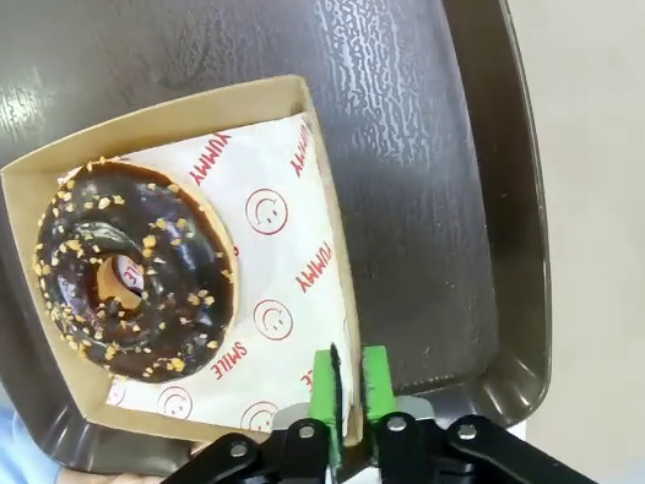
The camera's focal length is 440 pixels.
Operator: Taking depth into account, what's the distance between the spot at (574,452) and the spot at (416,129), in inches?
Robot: 18.8 in
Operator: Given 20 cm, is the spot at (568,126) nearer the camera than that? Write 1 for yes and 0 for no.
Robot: 0
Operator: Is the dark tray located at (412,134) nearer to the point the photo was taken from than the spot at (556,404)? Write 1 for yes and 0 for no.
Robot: 1
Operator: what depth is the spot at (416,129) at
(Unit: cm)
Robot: 37.3 cm
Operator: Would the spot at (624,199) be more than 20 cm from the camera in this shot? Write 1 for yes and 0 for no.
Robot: 1
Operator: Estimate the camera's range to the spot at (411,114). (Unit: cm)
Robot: 36.9 cm
